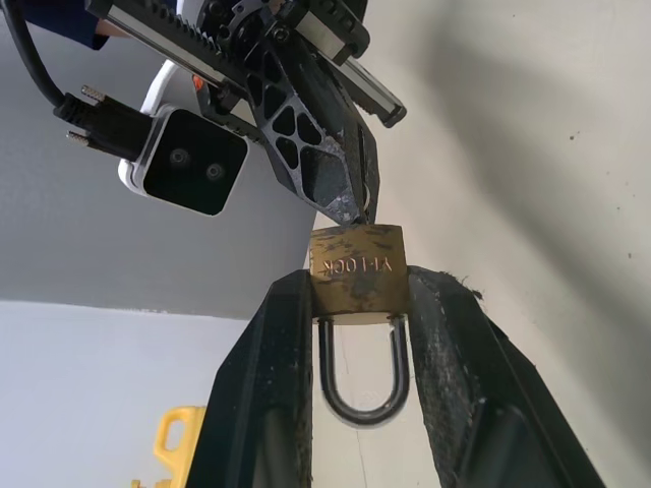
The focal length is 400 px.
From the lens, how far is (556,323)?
156 millimetres

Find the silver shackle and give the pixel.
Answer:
(363, 390)

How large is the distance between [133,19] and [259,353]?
0.110m

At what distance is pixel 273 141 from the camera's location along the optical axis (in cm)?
13.1

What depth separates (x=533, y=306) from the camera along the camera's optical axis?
169mm

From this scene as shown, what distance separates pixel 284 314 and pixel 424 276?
0.036 meters

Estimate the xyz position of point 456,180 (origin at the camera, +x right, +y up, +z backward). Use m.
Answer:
(0.079, 0.039, -0.241)

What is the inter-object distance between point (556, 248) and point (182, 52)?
157 millimetres

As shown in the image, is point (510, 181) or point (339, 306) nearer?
point (339, 306)

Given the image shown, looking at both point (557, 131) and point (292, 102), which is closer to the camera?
point (292, 102)

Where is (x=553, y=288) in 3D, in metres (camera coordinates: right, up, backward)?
(0.091, -0.017, -0.160)

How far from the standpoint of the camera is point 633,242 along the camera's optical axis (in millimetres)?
129

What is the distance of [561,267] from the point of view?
0.156 meters

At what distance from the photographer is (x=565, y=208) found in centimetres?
15.8

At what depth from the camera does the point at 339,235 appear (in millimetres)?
99

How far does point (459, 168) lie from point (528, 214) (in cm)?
7.0

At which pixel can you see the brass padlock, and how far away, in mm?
(358, 267), 94 mm

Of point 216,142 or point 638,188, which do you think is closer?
point 638,188

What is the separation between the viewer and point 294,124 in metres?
0.125
